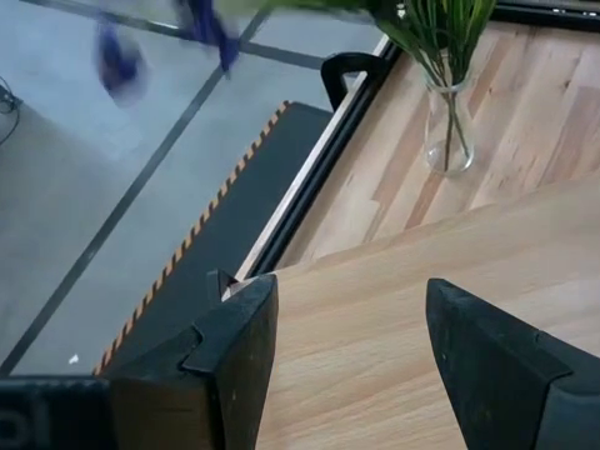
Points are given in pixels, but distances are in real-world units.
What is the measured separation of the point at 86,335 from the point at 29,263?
57.9 cm

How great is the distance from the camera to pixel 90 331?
1670mm

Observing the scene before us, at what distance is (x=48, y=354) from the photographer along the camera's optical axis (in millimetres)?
1696

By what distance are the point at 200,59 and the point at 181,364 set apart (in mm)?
2372

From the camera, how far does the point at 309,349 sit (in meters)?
0.312

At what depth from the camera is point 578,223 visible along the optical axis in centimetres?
28.4

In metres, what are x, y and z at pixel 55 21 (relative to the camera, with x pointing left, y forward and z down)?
(1.691, 2.882, -1.410)

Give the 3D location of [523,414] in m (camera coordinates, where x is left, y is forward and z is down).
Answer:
(-0.037, 0.065, 0.032)

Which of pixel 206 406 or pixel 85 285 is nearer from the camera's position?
pixel 206 406

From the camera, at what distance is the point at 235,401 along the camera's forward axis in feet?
0.249

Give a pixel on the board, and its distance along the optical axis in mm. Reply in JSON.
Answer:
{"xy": [569, 238], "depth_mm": 282}

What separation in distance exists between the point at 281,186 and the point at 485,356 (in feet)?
5.198

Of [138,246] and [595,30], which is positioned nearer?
[595,30]

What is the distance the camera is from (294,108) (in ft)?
5.933

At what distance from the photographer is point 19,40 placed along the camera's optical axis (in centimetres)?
291.8

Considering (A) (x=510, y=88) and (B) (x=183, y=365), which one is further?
(A) (x=510, y=88)

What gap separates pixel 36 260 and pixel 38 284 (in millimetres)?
132

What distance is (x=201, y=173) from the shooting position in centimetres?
183.8
